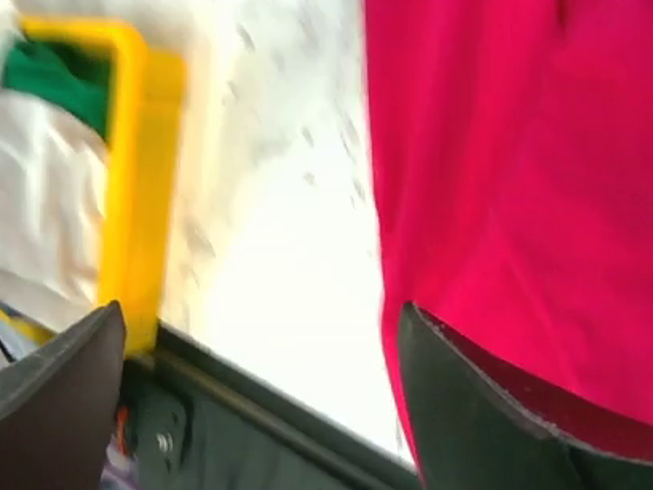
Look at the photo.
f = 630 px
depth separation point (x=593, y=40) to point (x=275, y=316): 128 mm
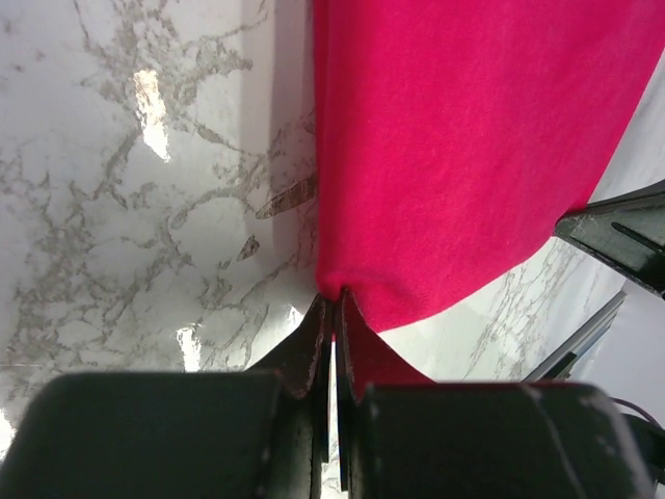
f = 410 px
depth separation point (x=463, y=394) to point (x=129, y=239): 66 mm
